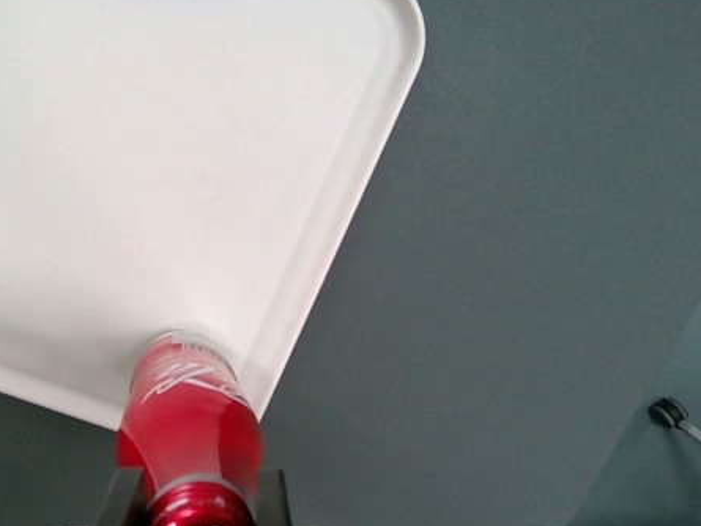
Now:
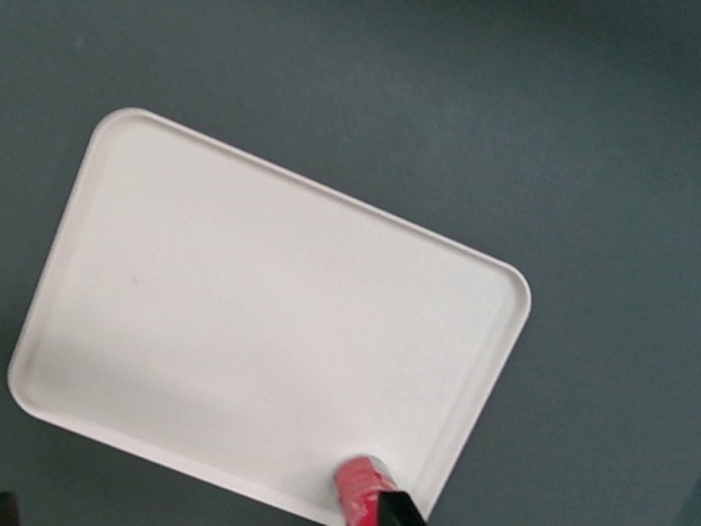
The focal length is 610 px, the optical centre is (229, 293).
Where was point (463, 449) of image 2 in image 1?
[324, 299]
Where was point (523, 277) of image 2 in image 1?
out of view
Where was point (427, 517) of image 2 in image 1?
[270, 411]
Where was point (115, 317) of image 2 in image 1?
out of view
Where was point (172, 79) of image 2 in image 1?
out of view
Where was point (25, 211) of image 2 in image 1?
out of view
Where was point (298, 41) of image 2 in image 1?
out of view
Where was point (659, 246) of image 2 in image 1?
out of view
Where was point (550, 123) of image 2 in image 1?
out of view
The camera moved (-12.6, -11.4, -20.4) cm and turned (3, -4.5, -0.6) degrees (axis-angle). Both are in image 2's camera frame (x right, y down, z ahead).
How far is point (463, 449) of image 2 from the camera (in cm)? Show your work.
Match in image 1: (324, 299)
Lens distortion: small
Without the rotation = (324, 299) rotated by (-3, 4.5, 0.6) degrees = (374, 333)
Shift in y = 333 - 449 = -116 px
Pixels from centre = 333 - 293 = 40 px
Depth = (focal length × move down - pixels from centre × move ahead) / shift = (610 × (-11.4) - 40 × (-20.4)) / (-116) = (-6954 - (-816)) / (-116) = -6138 / (-116) = 52.9 cm
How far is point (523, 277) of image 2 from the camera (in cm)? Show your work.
Match in image 1: out of view, so can't triangulate
Estimated depth ≈ 49.7 cm
